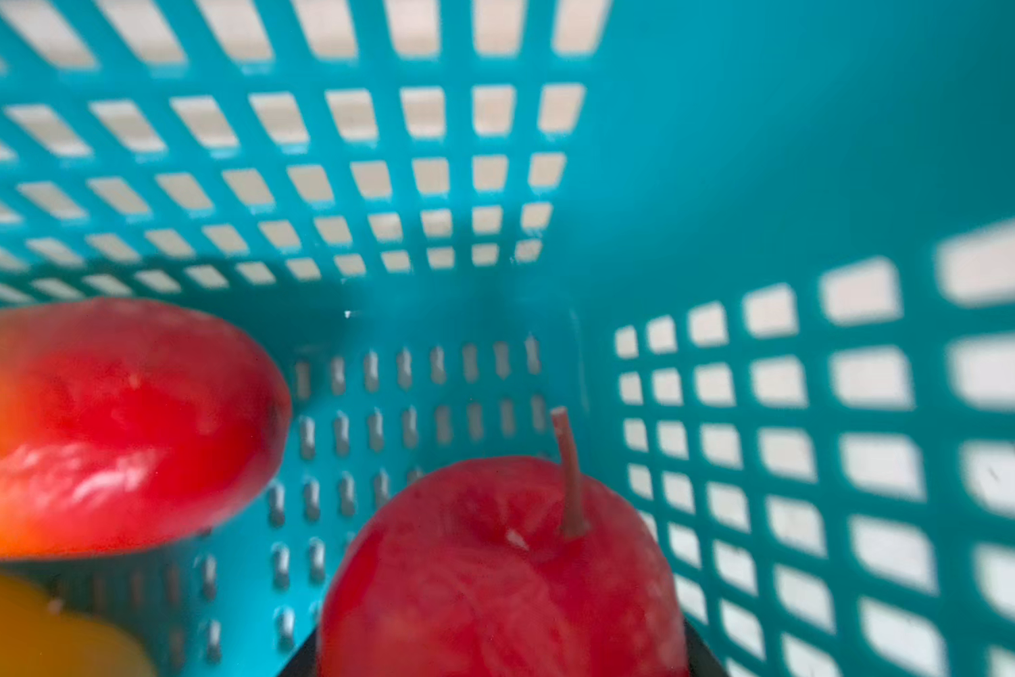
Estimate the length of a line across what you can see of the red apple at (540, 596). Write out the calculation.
True size ≈ 5.4 cm
Opposite edges: (327, 596), (675, 596)
Apparent size = 675 - 327 = 348 px
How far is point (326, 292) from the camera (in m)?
0.12
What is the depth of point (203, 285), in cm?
10.8
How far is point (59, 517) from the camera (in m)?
0.08
